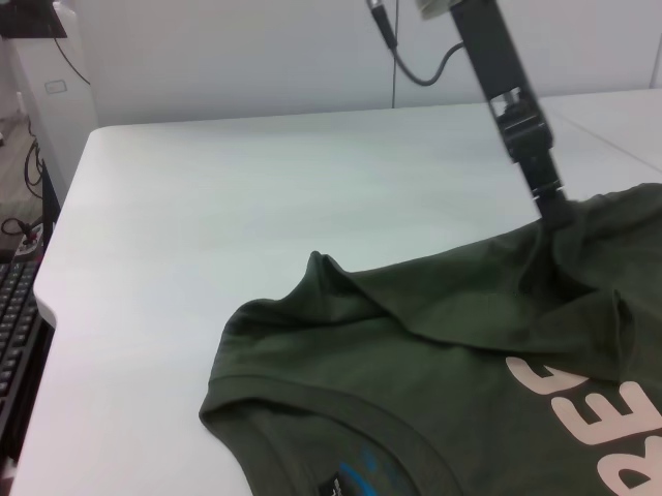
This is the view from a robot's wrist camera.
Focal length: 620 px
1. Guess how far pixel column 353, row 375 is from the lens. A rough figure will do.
The distance from the camera to pixel column 353, row 375 is 0.37 m.
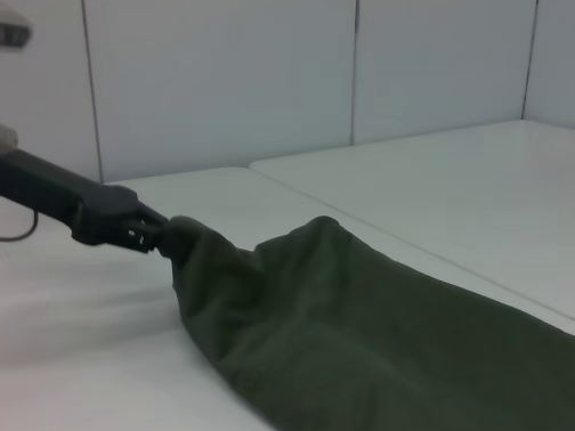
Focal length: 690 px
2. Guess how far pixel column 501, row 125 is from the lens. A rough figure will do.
The distance from the camera to pixel column 501, row 125 is 1.23 m.
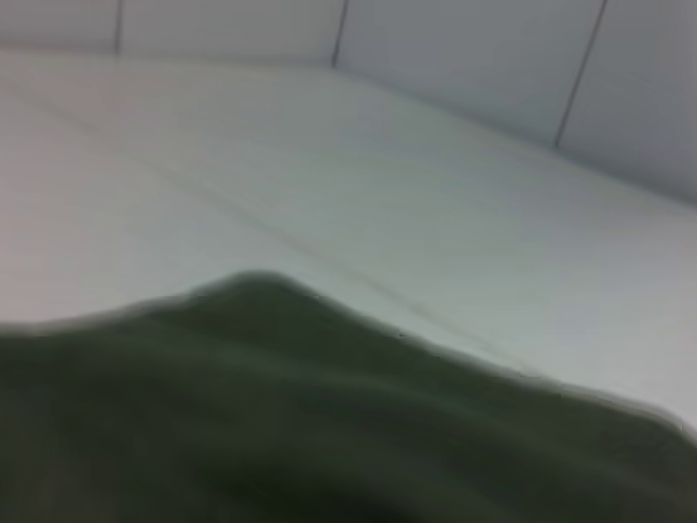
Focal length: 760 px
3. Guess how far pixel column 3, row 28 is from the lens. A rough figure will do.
The distance from the camera to pixel column 3, row 28 is 0.81 m.
